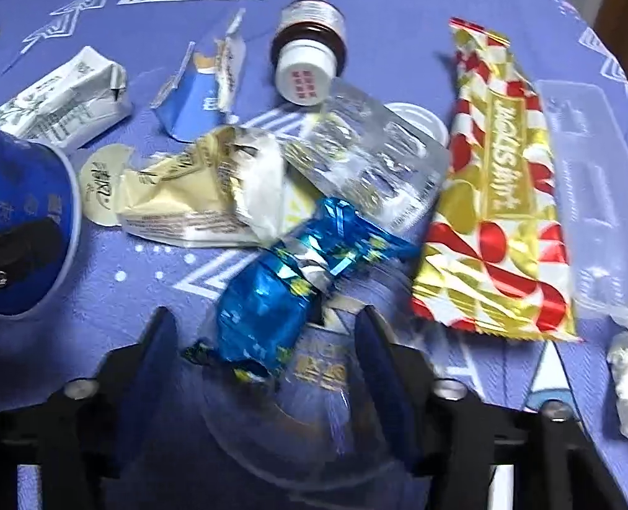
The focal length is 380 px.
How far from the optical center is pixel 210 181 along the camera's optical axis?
0.149m

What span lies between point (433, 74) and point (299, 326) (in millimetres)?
198

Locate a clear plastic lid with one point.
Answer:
[285, 421]

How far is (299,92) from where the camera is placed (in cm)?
19.0

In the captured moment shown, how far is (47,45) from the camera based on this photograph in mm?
267

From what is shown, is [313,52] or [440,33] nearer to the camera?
[313,52]

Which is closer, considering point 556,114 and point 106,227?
point 106,227

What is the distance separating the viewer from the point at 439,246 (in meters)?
0.133

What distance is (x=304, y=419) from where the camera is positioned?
128 millimetres

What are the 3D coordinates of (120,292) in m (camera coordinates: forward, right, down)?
(0.149, -0.082, 0.018)

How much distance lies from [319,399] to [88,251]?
0.123 m

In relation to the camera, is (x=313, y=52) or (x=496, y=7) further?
(x=496, y=7)

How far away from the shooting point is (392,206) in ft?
0.556

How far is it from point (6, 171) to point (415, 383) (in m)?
0.140

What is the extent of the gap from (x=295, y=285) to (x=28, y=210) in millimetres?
97

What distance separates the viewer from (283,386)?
0.134m

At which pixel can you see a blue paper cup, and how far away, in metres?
[18, 205], 0.102 metres

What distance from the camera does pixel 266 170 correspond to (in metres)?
0.158

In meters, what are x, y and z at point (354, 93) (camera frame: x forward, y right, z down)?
(0.169, 0.021, -0.075)
